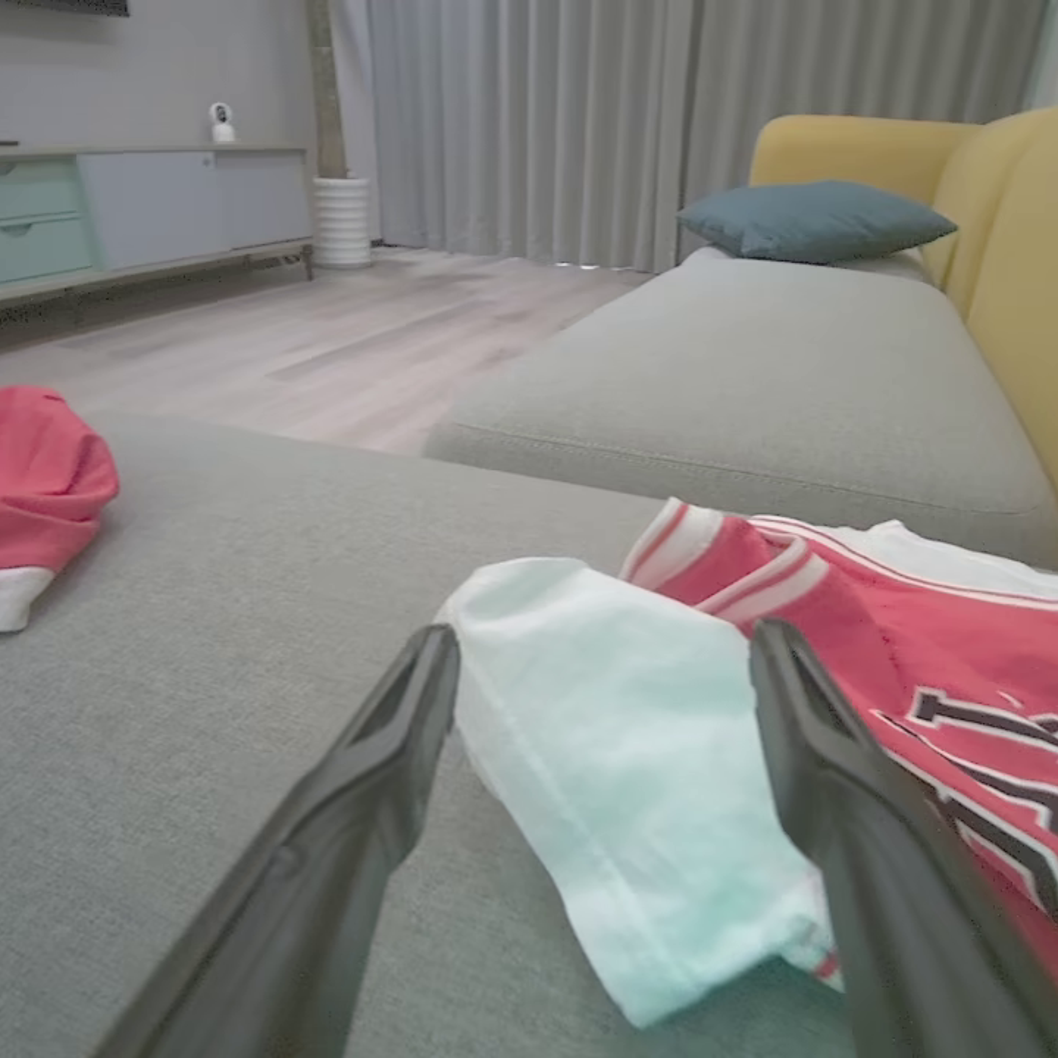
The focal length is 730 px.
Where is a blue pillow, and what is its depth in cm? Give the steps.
Location: (825, 222)
Endpoints: (695, 232), (938, 213)
Size in pixels = √((938 − 695)² + (232 − 213)²) = 244 px
True size ≈ 52.2 cm
Distance = focal length × true size / size in pixels = 730 × 52.2 / 244 = 156.2 cm
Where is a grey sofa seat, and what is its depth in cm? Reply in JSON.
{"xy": [773, 387], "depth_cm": 66.0}
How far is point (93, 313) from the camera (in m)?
2.333
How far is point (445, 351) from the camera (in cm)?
210.6
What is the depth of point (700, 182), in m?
3.346
